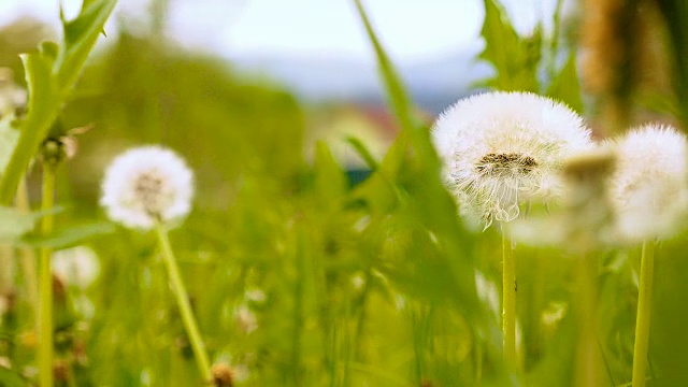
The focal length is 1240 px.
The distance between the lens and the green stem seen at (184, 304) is 56.0 centimeters.
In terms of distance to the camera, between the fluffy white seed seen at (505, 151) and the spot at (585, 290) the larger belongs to the fluffy white seed seen at (505, 151).
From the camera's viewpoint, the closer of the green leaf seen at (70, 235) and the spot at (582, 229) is the spot at (582, 229).
